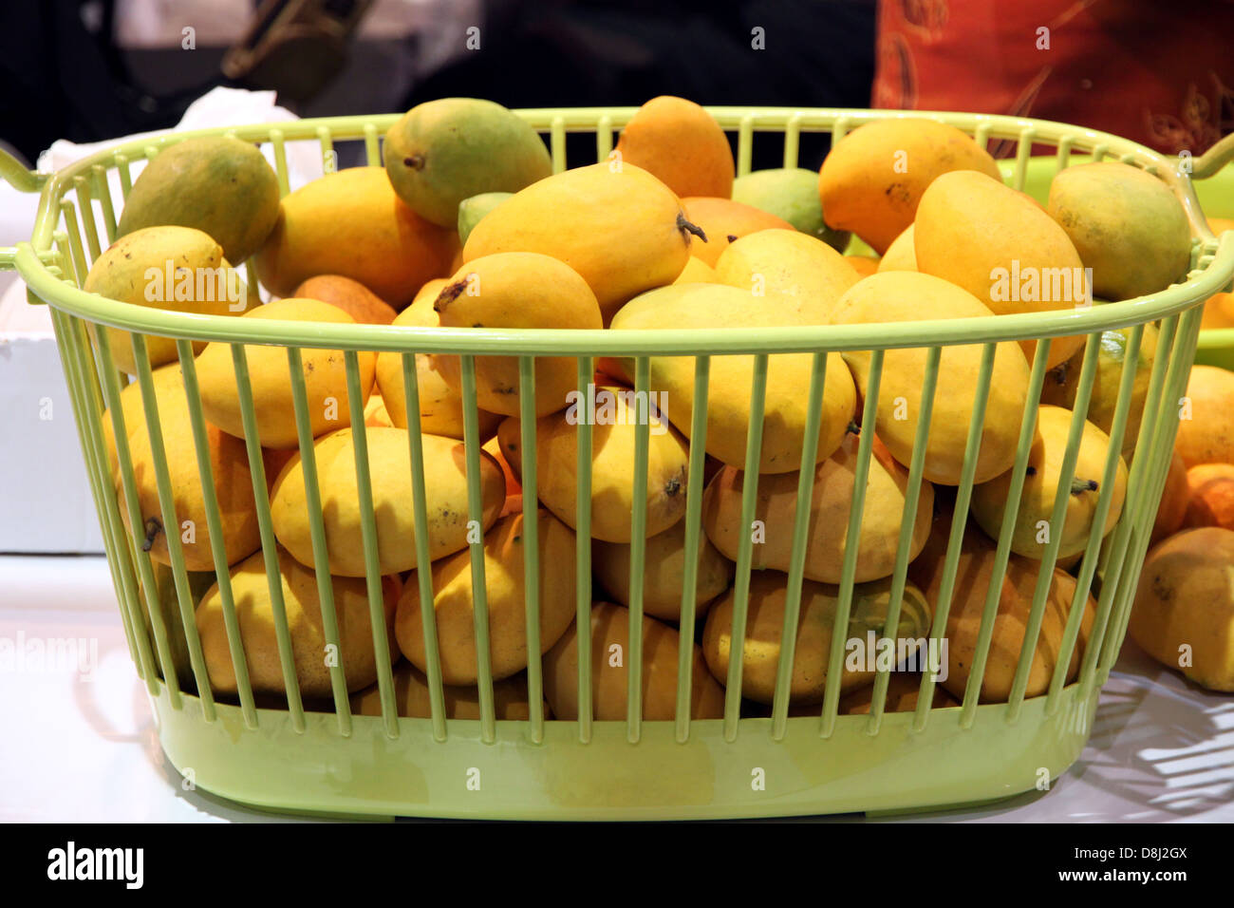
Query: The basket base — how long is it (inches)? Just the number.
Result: 17
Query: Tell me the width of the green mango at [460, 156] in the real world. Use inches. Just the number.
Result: 3
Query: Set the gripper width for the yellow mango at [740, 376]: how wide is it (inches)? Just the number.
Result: 4
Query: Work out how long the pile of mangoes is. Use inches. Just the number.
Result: 19
